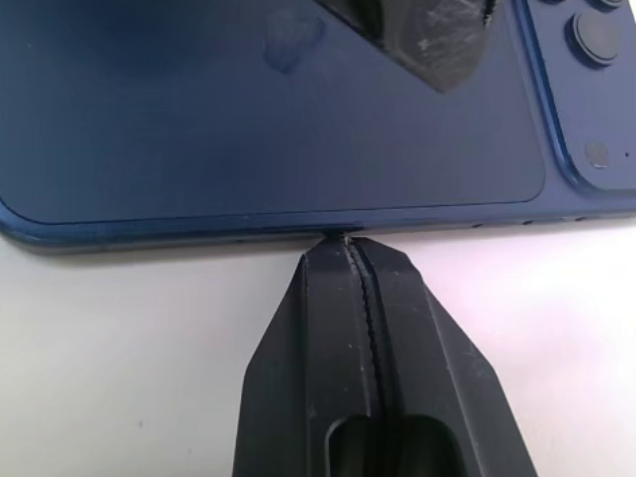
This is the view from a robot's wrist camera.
Input: Could you estimate how far the spot at (286, 259) is from the camera? I need it in cm. A rough figure will do. Just the number.
Output: 10
Input: How far away does the spot at (448, 4) sit from the point where this was shot? I need it in cm. A rough figure will do. Just the number.
Output: 7
Input: The spot at (485, 0) or the spot at (468, 205), which one's closer?
Output: spot at (485, 0)
Input: Which is nearer to the camera, would you say: the spot at (177, 336) or the spot at (624, 241)?
Output: spot at (177, 336)
Input: please estimate depth for the spot at (567, 189)
I need it in cm. A rough figure will do. Just the number.
Output: 12
